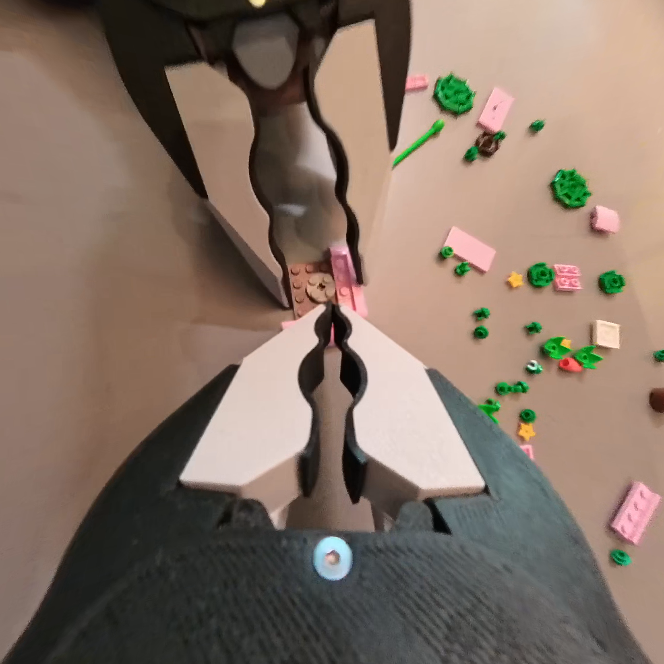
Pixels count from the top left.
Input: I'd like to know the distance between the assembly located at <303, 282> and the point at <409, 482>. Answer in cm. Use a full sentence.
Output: The direct distance between the assembly located at <303, 282> and the point at <409, 482> works out to 13.2 cm.
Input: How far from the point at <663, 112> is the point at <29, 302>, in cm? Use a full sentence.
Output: The segment joining the point at <29, 302> and the point at <663, 112> has a length of 45.2 cm.
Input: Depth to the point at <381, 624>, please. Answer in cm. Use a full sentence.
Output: From where the picture was taken, the point at <381, 624> is about 4.3 cm away.
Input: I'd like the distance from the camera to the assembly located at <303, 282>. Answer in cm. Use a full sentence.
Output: Along the camera's viewing axis, the assembly located at <303, 282> is 17.9 cm out.
